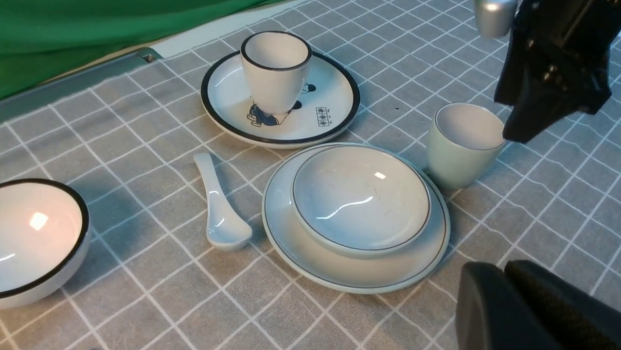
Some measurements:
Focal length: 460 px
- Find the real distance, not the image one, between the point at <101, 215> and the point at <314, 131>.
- Best guess: 241 mm.
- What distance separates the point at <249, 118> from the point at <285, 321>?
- Straight line: 249 mm.
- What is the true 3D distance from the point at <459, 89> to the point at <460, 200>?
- The distance is about 202 mm.
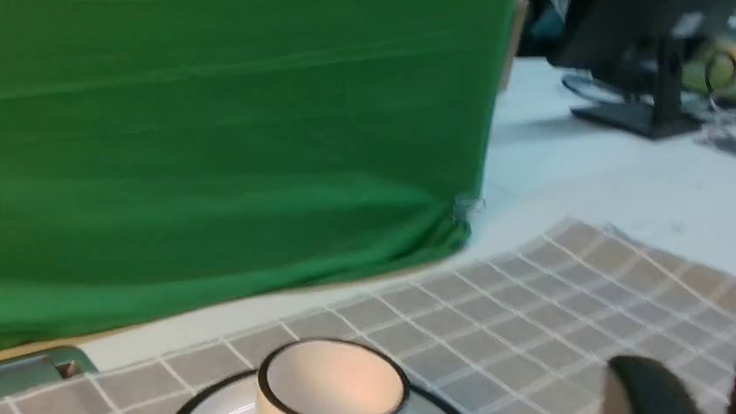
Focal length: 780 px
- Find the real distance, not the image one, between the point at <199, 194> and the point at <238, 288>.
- Best guess: 87 mm.
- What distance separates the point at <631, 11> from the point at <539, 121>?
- Straight line: 221 mm.
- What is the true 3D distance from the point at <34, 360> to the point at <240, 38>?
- The distance is about 247 mm.
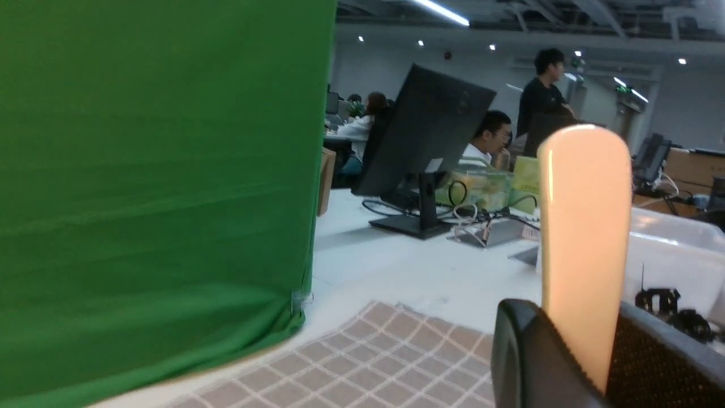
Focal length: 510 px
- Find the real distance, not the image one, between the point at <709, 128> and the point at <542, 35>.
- Best guess: 2368 mm.
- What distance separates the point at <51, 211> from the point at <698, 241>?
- Straight line: 1384 mm.
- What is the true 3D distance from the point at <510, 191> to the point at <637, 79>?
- The distance is about 5927 mm.
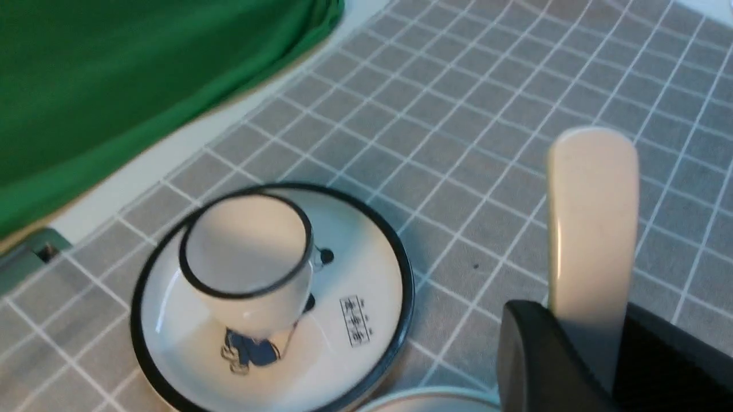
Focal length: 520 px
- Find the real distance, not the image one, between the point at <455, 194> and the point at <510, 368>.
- Best guess: 334 mm.
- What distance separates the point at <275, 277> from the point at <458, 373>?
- Straight line: 134 mm.
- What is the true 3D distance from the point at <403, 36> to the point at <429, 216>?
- The distance is about 265 mm.
